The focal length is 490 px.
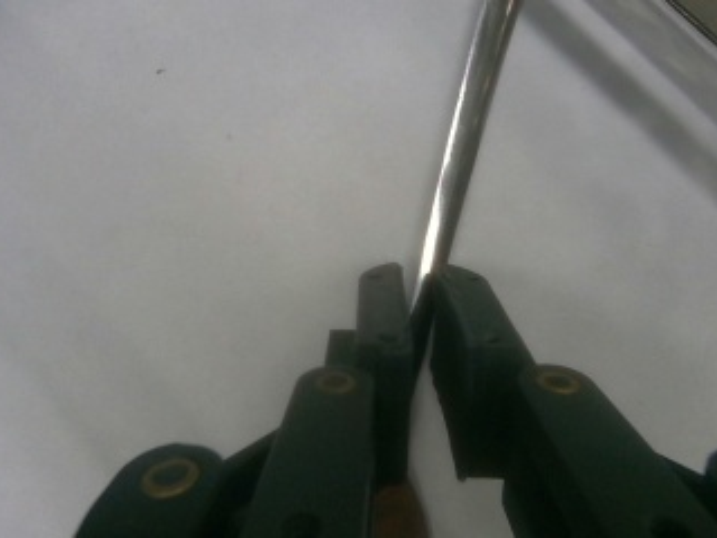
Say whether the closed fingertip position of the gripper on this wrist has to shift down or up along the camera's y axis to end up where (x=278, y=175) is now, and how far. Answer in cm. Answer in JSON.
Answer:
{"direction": "up", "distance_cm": 2.9}

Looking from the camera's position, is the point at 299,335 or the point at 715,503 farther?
the point at 299,335

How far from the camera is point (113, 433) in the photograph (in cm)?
11.7

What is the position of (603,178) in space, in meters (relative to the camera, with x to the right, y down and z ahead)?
(0.057, -0.021, 0.112)

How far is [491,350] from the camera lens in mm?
70

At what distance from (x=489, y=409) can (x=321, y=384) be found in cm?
2.5

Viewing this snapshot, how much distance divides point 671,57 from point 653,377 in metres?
0.07

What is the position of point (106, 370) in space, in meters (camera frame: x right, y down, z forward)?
(-0.060, 0.024, 0.118)

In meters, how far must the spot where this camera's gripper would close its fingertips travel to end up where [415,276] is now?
0.005

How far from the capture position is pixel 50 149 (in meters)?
0.12

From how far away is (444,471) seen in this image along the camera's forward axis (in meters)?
0.11

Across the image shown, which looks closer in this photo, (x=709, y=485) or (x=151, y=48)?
(x=709, y=485)

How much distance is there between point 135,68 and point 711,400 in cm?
15.8

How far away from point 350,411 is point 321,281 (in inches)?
2.18

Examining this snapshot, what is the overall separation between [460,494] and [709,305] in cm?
7.1

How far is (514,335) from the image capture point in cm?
7.3

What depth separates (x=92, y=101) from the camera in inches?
4.83

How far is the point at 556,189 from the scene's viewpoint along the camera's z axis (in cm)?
11.3

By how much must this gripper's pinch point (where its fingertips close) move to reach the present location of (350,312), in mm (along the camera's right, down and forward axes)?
(-14, 4, 3)

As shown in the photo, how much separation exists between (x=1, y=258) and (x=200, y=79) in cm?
6.6

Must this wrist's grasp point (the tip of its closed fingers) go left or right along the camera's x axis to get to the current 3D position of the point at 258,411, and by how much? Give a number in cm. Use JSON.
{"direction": "left", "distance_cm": 3.6}

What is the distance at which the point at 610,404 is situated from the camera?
62 millimetres

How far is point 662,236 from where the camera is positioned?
0.361 feet

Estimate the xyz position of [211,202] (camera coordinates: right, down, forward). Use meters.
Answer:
(-0.035, -0.016, 0.119)

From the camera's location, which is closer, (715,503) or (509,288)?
(715,503)
